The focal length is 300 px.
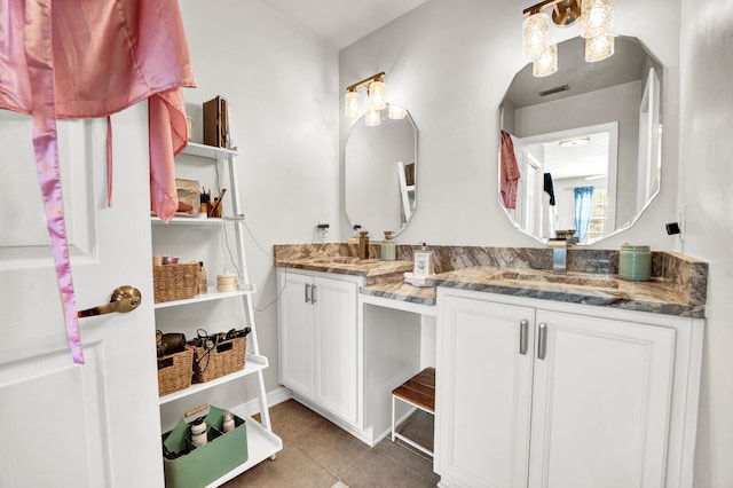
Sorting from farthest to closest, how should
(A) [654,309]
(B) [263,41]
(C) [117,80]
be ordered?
(B) [263,41]
(A) [654,309]
(C) [117,80]

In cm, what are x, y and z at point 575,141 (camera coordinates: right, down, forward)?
(112, -55, 161)

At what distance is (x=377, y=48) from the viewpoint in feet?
7.82

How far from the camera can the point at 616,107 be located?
4.91 ft

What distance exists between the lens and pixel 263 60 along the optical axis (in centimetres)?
214

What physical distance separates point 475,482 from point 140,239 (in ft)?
5.22

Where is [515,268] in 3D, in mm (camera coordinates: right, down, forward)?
(863, 142, 1741)

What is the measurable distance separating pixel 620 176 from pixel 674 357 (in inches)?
37.9

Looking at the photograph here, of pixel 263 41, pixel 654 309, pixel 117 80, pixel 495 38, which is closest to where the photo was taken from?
pixel 117 80

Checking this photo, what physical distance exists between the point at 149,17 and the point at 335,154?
1929 millimetres

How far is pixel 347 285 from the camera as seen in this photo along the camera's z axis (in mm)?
1726

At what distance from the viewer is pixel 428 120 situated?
82.7 inches

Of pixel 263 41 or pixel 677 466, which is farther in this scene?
pixel 263 41

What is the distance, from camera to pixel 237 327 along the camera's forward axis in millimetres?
2029

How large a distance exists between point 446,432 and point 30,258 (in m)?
1.56

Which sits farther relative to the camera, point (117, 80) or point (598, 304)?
point (598, 304)

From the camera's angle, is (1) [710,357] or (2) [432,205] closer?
(1) [710,357]

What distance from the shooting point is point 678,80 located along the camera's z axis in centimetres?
132

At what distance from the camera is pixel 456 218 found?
2002 mm

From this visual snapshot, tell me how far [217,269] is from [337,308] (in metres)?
0.82

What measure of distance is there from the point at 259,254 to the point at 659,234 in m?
2.25

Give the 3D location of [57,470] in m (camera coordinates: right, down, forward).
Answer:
(-0.72, 0.53, 0.71)

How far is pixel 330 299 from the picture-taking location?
1827 mm
